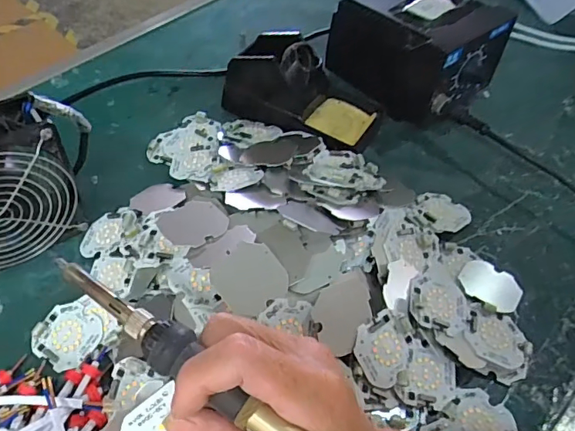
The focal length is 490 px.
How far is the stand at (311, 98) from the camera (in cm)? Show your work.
Edges: (227, 64), (382, 116)
Real span ≈ 16.0 cm
Span in the image = √((382 - 227)² + (116 - 64)²) = 163 px
Distance = focal length · real span / span in the image = 490 · 16.0 / 163 = 48.1 cm
